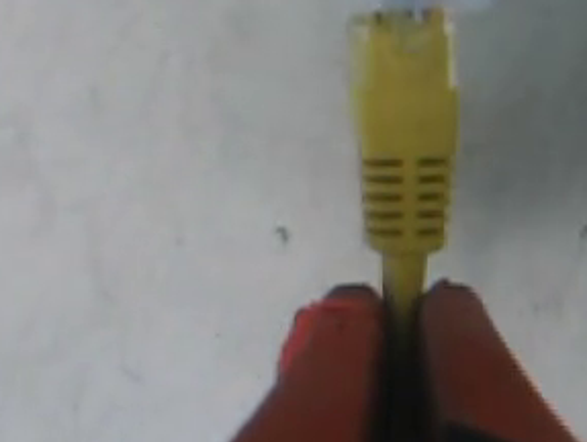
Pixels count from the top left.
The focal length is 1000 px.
Q: Quick one: depth of the spot at pixel (223, 19)?
A: 154 mm.
Q: If I drew a straight line from the spot at pixel (379, 39) to the spot at pixel (41, 393), how long would it be?
A: 87 mm.
Q: If you measured from the camera, would the spot at pixel (559, 326) or the spot at pixel (379, 39) be closer?
A: The spot at pixel (379, 39).
Q: What distance is the spot at pixel (223, 248) from the camera at?
A: 156 mm.
Q: Not the pixel distance, the real one: how far is the spot at pixel (223, 19) from the spot at pixel (504, 232)?
A: 54 mm.
